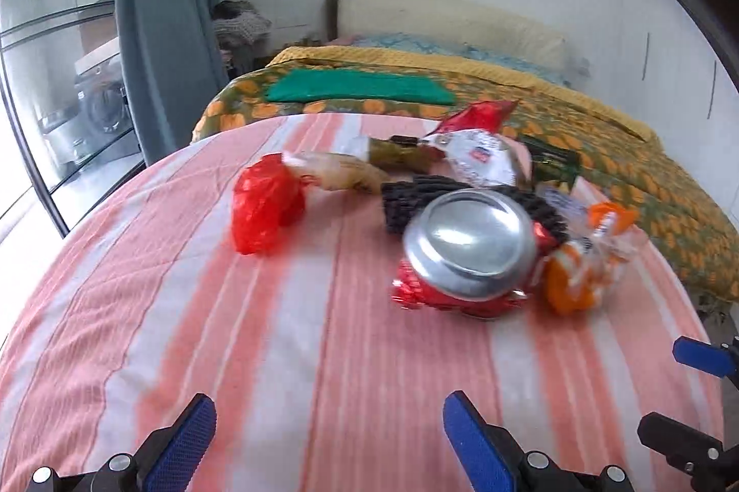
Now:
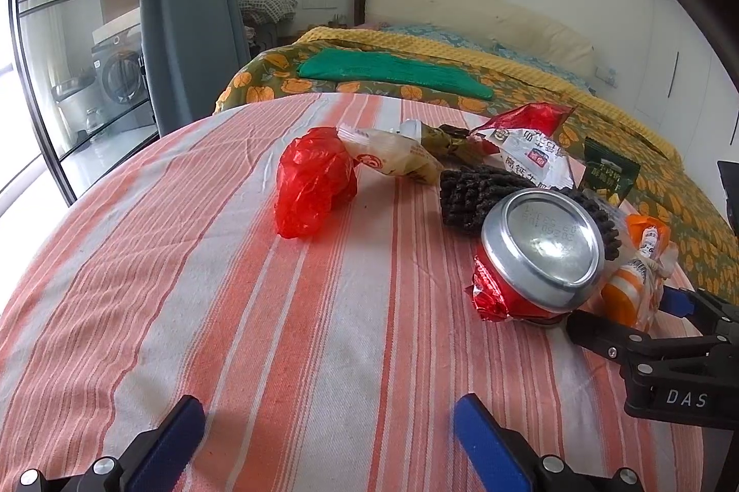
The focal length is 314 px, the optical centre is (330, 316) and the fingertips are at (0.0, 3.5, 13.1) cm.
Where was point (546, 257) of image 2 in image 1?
[461, 252]
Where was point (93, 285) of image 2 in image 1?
[88, 305]
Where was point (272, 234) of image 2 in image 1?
[233, 252]
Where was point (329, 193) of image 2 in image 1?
[275, 213]
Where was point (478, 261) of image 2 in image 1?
[401, 260]
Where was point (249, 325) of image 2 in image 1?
[212, 327]
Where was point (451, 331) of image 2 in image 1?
[384, 322]
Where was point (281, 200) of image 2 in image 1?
[235, 222]
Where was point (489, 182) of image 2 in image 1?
[421, 187]
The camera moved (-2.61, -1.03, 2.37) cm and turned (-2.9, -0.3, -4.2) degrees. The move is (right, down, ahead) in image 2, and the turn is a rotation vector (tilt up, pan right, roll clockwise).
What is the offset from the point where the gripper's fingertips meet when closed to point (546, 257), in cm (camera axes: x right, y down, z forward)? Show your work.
In image 1: (461, 252)
Lens distortion: too large to triangulate
Depth ~ 10.1 cm
Right of the camera ~ 8.6 cm
Down from the camera ~ -2.3 cm
Offset = (right, down, depth) - fingertips = (8.6, -2.3, 10.1) - (0.0, 3.5, 13.1) = (8.6, -5.8, -3.0) cm
Between the fingers? no
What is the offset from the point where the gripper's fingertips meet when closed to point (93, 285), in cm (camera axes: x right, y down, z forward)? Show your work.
In image 1: (88, 305)
Lens distortion: significant, but it mostly cancels in the depth
With the camera's turn undone = (88, 305) rotated by (2.9, 0.3, 4.2) degrees = (92, 271)
Shift in y = 271 - 285 = -14 px
Pixels from centre = 271 - 316 = -45 px
Depth = (focal length * move down - pixels from centre * move ahead) / shift = (314 * (-1.03) - (-45) * 2.37) / (-14) = (-323.42 - (-106.65)) / (-14) = -216.77 / (-14) = 15.5 cm
Right of the camera ~ -14.9 cm
Down from the camera ~ -1.9 cm
Offset = (right, down, depth) - fingertips = (-14.9, -1.9, 15.5) - (0.0, 3.5, 13.1) = (-14.9, -5.4, 2.4) cm
Between the fingers? no
